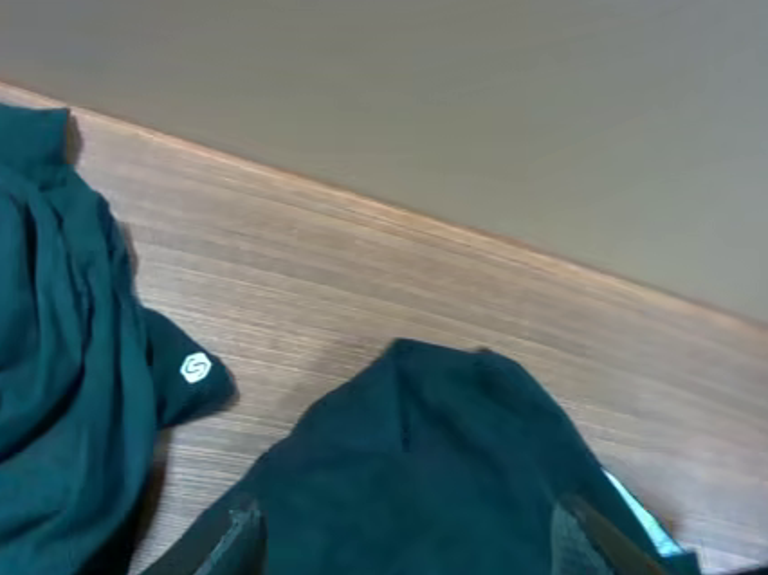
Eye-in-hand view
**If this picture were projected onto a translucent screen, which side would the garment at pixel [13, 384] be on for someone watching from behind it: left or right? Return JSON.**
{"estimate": "right"}

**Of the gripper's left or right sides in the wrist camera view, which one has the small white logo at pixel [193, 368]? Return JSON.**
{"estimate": "left"}

